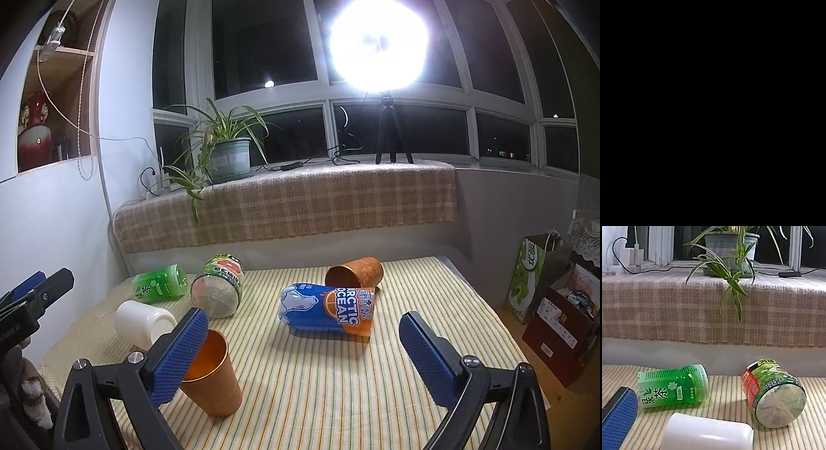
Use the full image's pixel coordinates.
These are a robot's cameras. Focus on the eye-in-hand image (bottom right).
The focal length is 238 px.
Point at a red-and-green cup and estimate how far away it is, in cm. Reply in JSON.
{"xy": [773, 394], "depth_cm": 31.9}
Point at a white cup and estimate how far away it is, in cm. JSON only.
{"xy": [707, 445], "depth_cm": 22.5}
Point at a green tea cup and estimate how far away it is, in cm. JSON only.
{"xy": [673, 392], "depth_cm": 36.2}
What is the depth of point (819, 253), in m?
1.232
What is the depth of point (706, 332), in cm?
50.6
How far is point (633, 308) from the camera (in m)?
0.490
